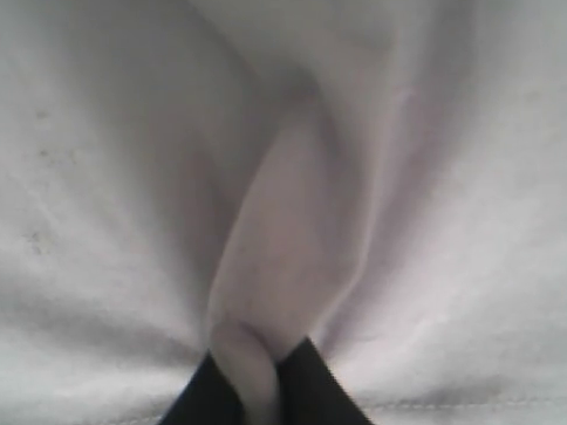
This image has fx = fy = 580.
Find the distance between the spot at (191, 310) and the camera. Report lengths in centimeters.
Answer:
11.9 cm
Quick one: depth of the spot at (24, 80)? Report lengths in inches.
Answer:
4.1 in
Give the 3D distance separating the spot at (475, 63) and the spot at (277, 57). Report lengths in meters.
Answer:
0.035 m
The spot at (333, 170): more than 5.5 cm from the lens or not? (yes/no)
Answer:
yes
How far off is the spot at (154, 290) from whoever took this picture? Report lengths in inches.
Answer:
4.6 in
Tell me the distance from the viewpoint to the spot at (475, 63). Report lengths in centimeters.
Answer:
10.6 cm
